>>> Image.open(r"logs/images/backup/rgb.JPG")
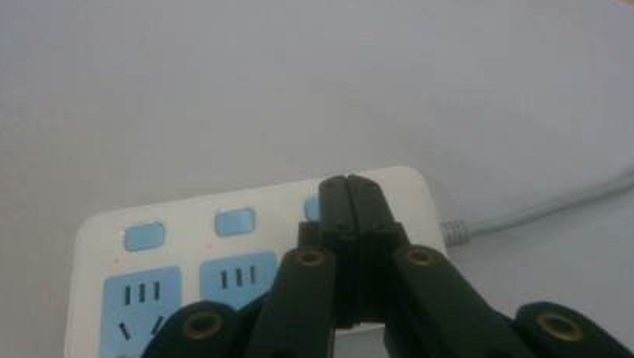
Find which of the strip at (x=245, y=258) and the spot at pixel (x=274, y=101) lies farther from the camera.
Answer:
the spot at pixel (x=274, y=101)
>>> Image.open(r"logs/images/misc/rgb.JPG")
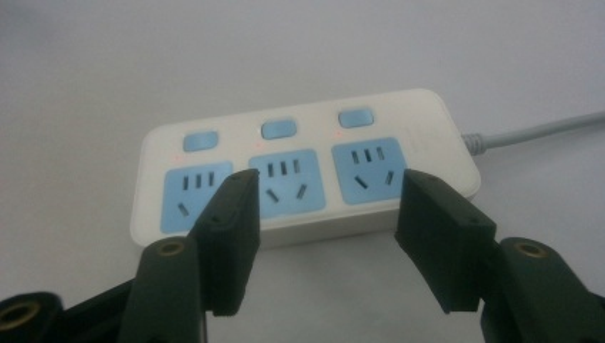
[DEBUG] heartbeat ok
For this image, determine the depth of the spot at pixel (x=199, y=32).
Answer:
approximately 259mm
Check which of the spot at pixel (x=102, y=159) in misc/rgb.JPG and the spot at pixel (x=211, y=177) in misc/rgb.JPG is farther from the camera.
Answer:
the spot at pixel (x=102, y=159) in misc/rgb.JPG
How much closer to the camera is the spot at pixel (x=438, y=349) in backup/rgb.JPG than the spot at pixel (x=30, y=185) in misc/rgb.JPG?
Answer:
139mm
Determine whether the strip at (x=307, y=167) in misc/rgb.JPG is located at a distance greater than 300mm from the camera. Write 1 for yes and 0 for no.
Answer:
0
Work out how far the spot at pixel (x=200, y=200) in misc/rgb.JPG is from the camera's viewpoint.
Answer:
approximately 146mm
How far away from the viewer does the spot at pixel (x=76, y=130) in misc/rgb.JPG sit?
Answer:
approximately 211mm
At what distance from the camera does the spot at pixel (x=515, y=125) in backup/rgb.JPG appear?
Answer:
approximately 206mm
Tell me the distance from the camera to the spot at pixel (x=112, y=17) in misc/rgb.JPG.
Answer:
approximately 275mm
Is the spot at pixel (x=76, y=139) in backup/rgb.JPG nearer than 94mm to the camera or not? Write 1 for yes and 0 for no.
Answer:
0
